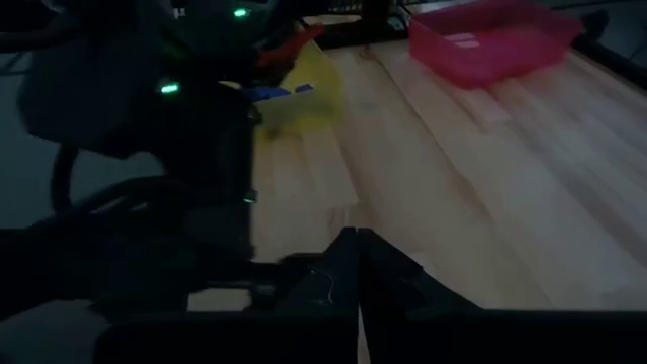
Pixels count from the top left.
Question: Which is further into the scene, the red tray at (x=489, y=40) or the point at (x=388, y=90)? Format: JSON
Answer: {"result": "red tray at (x=489, y=40)"}

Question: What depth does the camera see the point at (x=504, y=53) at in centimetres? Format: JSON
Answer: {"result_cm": 53.7}

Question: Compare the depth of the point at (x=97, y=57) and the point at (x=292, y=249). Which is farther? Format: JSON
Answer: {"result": "point at (x=292, y=249)"}

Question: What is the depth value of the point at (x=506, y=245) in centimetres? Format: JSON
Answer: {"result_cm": 34.5}

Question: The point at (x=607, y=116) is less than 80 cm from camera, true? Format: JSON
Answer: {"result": true}

